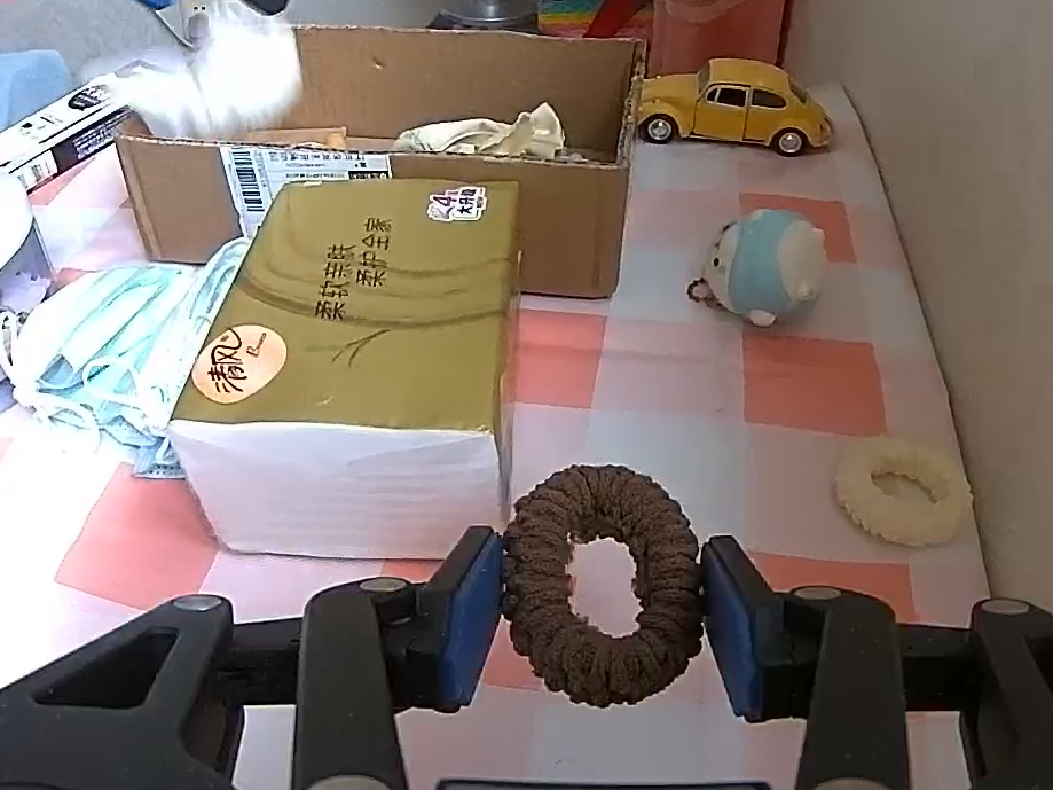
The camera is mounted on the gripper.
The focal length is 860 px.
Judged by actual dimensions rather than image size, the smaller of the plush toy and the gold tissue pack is the plush toy.
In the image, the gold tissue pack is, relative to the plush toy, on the left.
